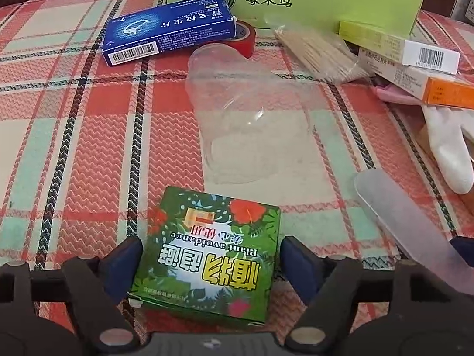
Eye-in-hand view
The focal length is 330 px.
How wide does the green snack packet at 209,253 measure? Tell me briefly.

2.2 in or so.

The green snack packet at 209,253 vs the plaid cloth at 42,154, which is nearer the lens? Tell me briefly.

The green snack packet is closest.

How far is the blue carton at 199,20 from where the picture was taken? Tell me briefly.

9.6 in from the camera.

Estimate, in the real 3D scene, the distance from the plaid cloth at 42,154 to the green snack packet at 209,253. Tell me briefly.

The distance is about 5.4 in.

